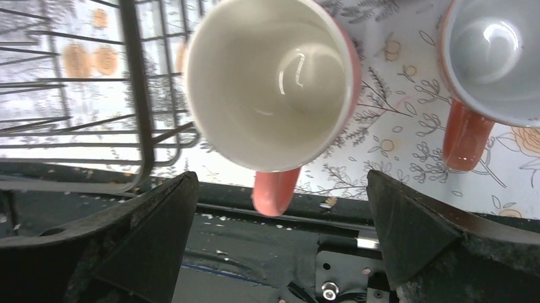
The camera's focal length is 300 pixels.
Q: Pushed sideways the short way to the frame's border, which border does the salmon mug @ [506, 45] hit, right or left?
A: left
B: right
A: B: right
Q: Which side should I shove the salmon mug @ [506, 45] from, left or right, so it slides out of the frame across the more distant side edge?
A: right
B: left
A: A: right
